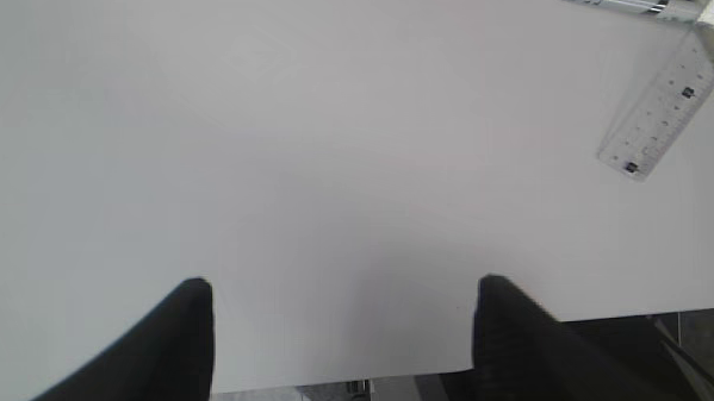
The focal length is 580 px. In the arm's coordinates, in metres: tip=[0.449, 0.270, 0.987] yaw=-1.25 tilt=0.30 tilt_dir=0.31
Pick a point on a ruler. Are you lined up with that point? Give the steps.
Ruler: at (633, 149)
Going straight down, the gripper lands at: (337, 192)
Gap right in the image: about 0.169 m
Gap up in the image: about 0.028 m
Image right, in the arm's axes = (cos(yaw), sin(yaw)) = (cos(-1.25), sin(-1.25)) = (0.315, -0.949)
Image up, in the arm's axes = (-sin(yaw), cos(yaw)) = (0.949, 0.315)
Move = gap right * image right + gap up * image up = 0.169 * (0.315, -0.949) + 0.028 * (0.949, 0.315) = (0.080, -0.152) m
Target = tip + move = (0.449, 0.270) + (0.080, -0.152) = (0.529, 0.118) m
Distance to move = sqrt(0.080^2 + (-0.152)^2) = 0.172 m
Lined up (within 0.02 m)? 0.172 >= 0.02, so no
